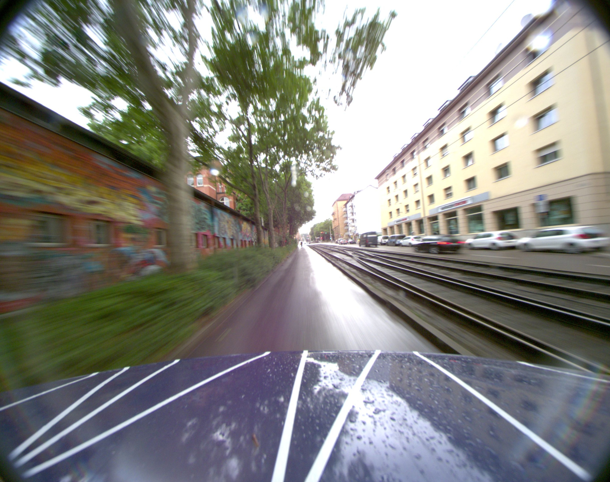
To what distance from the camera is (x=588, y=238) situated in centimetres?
1155

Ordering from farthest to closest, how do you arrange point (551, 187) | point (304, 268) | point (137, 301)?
1. point (551, 187)
2. point (304, 268)
3. point (137, 301)

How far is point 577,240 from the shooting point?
37.9ft

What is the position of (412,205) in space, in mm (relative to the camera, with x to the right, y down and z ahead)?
(18492, -6578, 37151)

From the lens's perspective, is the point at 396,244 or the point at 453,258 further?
the point at 396,244

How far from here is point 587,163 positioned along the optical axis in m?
14.3

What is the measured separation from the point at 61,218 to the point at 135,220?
2675mm

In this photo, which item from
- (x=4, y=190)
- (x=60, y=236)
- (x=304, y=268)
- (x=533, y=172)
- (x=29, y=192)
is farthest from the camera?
(x=533, y=172)

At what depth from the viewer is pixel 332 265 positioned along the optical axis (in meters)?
14.0

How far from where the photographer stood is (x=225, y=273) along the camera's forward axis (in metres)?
6.60

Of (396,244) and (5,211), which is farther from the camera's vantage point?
(396,244)

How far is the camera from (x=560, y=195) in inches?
622

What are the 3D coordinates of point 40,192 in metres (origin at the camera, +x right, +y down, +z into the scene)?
(-6.76, -1.29, 5.44)

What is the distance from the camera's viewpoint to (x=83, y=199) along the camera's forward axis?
21.4ft

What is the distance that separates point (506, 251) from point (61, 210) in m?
23.8

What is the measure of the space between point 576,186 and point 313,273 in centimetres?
1959

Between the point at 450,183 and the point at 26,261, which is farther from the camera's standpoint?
the point at 450,183

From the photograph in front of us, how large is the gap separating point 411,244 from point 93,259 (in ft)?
100

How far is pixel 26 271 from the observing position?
5.08 metres

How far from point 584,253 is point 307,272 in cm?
1562

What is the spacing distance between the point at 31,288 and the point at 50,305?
604mm

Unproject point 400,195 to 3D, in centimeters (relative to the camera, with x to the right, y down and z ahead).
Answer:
(1824, -923, 4151)

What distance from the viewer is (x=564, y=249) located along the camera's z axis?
12280mm
